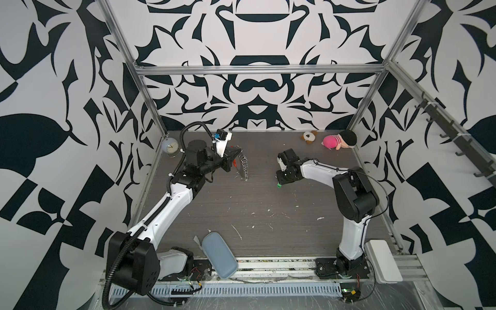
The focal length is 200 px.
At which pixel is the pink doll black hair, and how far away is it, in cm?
(346, 138), 112.0 cm
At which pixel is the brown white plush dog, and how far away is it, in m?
(309, 137), 1.183 m
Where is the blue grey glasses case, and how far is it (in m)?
(216, 247), 0.781 m
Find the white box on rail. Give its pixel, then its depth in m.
(385, 270), 0.706 m
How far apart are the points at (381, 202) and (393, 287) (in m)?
0.388
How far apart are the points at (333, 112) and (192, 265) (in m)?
1.078
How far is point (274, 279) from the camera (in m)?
0.738
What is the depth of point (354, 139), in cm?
111.7
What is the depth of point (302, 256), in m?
0.795
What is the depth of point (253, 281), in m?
0.737
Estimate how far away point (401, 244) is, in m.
0.863
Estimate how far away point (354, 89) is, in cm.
106.6
